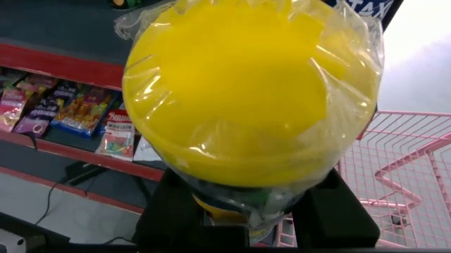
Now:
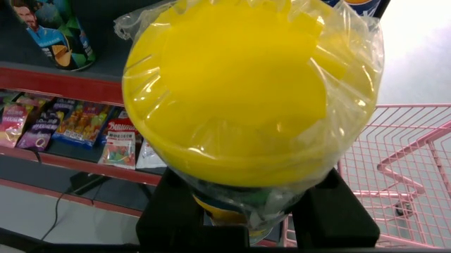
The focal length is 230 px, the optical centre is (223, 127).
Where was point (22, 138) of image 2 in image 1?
[19, 123]
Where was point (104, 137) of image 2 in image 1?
[103, 127]
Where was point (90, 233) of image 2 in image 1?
[82, 225]
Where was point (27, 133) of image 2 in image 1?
[24, 118]
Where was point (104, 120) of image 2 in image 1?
[104, 110]
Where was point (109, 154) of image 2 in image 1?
[107, 144]
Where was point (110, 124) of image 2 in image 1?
[110, 114]
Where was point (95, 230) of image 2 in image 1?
[87, 222]
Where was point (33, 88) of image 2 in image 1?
[34, 68]
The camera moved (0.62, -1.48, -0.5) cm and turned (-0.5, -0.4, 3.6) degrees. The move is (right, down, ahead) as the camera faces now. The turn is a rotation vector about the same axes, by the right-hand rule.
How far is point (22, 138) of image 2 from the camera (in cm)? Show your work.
Match in image 1: (19, 123)
Lens distortion: small
With the camera's turn undone = (19, 123) rotated by (0.5, 0.4, -3.6) degrees = (22, 134)
Parallax in y = 134 - 138 = -4 px, too small to triangulate
Estimated depth ≈ 80.5 cm
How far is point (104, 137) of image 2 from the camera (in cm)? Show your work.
Match in image 1: (103, 127)
Lens distortion: small
With the camera's turn undone = (103, 127) rotated by (0.5, 0.4, -3.6) degrees = (105, 132)
Parallax in y = 132 - 137 = -5 px, too small to triangulate
Estimated depth ≈ 78.4 cm
